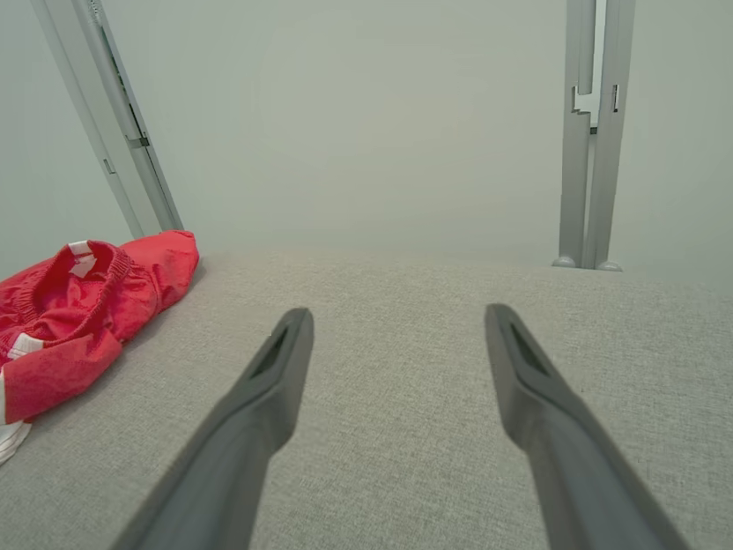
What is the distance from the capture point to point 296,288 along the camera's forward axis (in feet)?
1.533

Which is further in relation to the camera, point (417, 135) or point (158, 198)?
point (158, 198)

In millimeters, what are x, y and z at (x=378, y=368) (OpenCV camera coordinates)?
(10, 70, 320)

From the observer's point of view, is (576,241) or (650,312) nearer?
(650,312)

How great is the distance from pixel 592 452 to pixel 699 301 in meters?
0.362

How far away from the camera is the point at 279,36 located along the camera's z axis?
2.642ft

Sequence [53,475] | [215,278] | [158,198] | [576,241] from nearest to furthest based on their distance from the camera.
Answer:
[53,475] → [215,278] → [576,241] → [158,198]

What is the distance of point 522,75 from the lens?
0.632m

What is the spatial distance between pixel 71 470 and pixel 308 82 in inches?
28.39

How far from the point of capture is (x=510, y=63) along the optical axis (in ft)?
2.077

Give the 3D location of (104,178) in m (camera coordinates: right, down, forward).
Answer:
(-0.635, -0.234, 1.080)

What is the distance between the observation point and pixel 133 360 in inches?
15.80

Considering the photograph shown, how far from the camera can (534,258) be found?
0.746 m

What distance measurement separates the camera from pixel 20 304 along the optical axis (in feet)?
1.401

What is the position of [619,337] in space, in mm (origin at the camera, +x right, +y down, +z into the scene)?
(183, 45, 305)

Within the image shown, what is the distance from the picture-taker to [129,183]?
3.726 feet

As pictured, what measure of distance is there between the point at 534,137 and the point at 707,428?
53.0 cm

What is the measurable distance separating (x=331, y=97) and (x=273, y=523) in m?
0.736

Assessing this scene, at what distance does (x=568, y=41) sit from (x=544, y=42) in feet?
0.108

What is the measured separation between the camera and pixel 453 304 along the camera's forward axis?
38.6 cm

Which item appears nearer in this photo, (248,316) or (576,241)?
(248,316)

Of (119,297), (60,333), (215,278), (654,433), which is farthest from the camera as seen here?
(215,278)

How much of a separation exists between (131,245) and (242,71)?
1.596 ft
